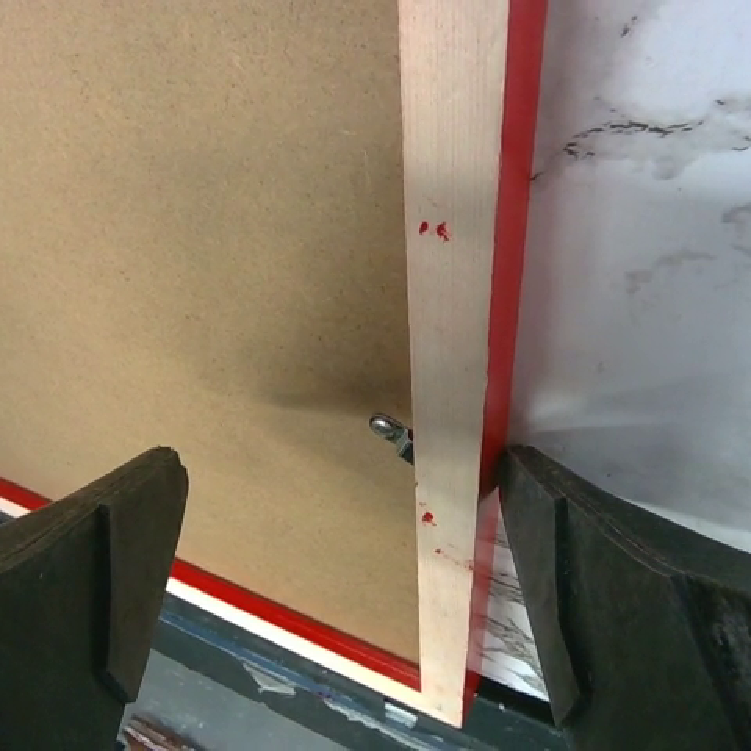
What forward distance along the gripper's axis separates the fingertips from the small metal clip at (385, 426)?
=> 1.0 cm
Looking at the gripper, is the small metal clip at (385, 426) off to its left or its right?
A: left
B: right
=> B
